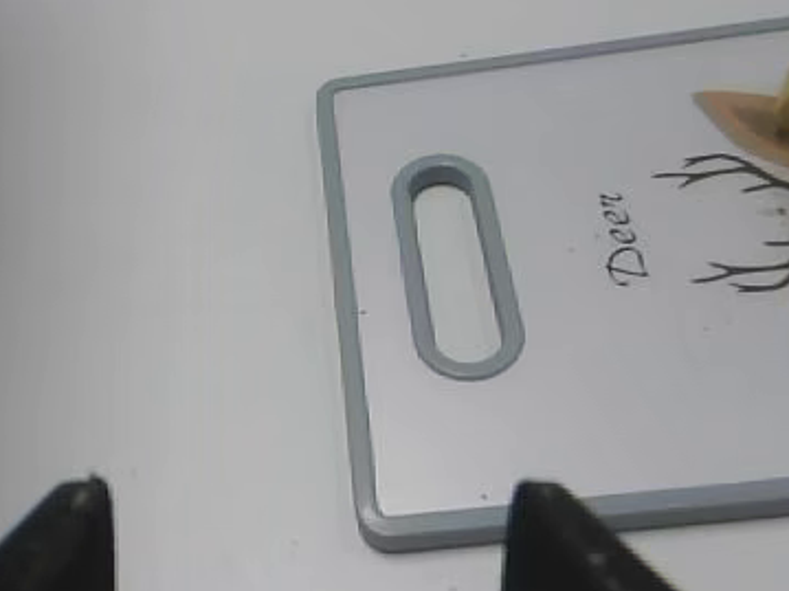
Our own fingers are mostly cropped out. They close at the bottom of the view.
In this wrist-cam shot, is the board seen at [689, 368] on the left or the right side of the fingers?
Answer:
right
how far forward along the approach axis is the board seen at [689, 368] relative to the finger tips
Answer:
approximately 0.239 m
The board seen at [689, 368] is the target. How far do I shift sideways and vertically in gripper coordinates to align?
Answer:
right 0.135 m and down 0.088 m
